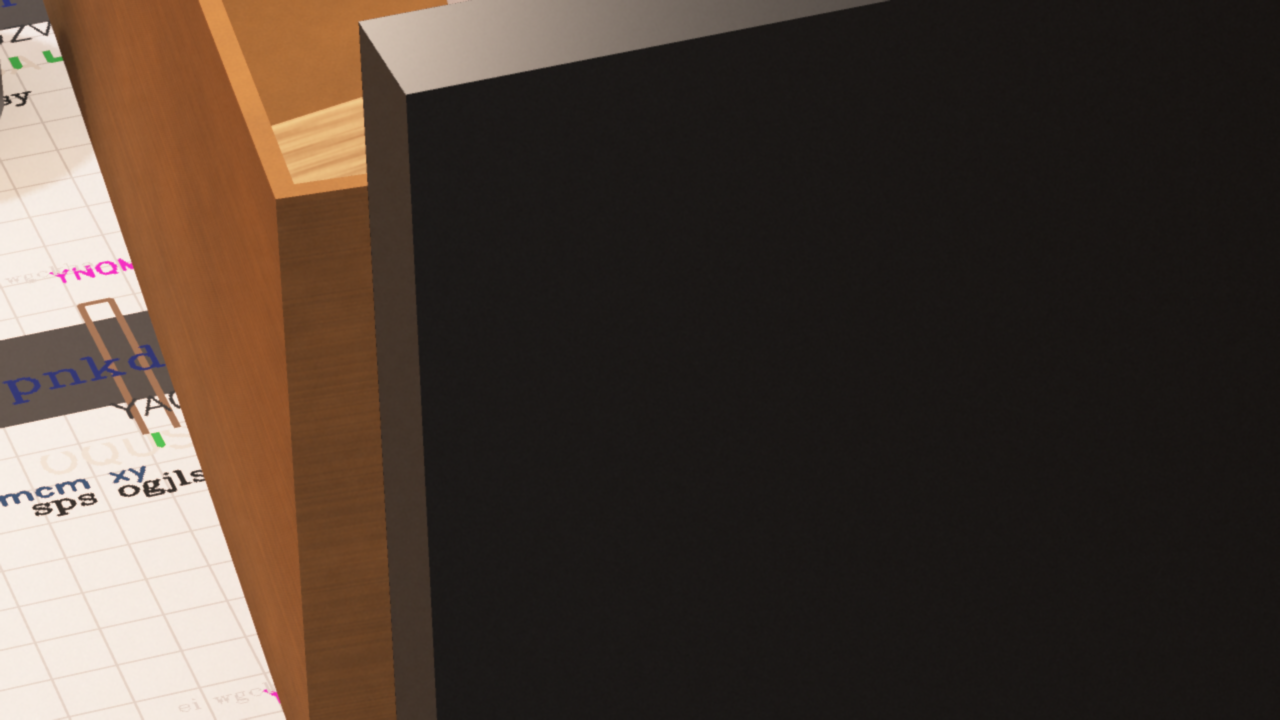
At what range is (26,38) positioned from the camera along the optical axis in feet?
5.41

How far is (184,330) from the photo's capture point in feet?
4.74

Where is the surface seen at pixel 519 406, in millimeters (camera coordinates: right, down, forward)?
(-16, 6, 727)

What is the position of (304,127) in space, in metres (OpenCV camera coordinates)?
(-0.093, -0.065, 1.543)

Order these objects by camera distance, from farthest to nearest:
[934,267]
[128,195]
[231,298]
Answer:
[128,195] → [231,298] → [934,267]

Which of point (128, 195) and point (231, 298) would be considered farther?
point (128, 195)

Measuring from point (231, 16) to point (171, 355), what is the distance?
0.20 metres

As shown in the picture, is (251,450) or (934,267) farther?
(251,450)

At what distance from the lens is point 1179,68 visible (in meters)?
0.74

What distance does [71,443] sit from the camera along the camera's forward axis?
4.812ft

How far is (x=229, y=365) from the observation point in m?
1.36

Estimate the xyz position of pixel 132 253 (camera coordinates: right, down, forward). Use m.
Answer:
(-0.140, -0.029, 1.536)

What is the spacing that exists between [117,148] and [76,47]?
0.07m

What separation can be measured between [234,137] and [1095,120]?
0.58 metres

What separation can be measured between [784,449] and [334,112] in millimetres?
814

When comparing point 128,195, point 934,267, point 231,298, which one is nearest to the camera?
point 934,267

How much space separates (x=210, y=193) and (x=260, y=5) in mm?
314

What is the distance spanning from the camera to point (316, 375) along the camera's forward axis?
4.160ft

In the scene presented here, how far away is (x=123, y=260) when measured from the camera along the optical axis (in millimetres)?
1543

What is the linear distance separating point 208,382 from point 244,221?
0.399 ft

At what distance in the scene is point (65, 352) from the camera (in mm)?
1504

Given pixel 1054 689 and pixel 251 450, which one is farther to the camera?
pixel 251 450

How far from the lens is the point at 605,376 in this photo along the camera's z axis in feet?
2.39
